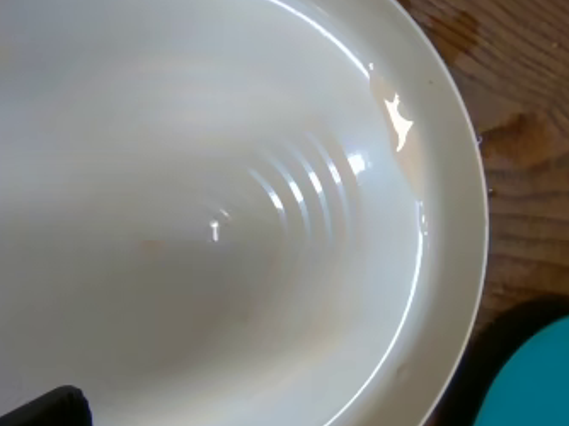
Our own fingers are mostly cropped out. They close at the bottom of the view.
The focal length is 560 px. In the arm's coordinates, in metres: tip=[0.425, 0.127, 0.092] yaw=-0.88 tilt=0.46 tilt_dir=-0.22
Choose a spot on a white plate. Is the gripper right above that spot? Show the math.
White plate: at (149, 184)
Going straight down, the gripper lands at: (250, 274)
Offset right in the image ≈ -0.030 m
Offset up in the image ≈ 0.030 m
Image right, in the arm's axes = (cos(yaw), sin(yaw)) = (cos(-0.88), sin(-0.88)) = (0.637, -0.771)
Image up, in the arm's axes = (-sin(yaw), cos(yaw)) = (0.771, 0.637)
Move = offset right × image right + offset up × image up = -0.030 × (0.637, -0.771) + 0.030 × (0.771, 0.637) = (0.004, 0.042) m
Target = tip + move = (0.425, 0.127) + (0.004, 0.042) = (0.429, 0.169) m
Distance to move = √(0.004² + 0.042²) = 0.042 m
Lined up (within 0.02 m)? 0.042 ≥ 0.02, so no
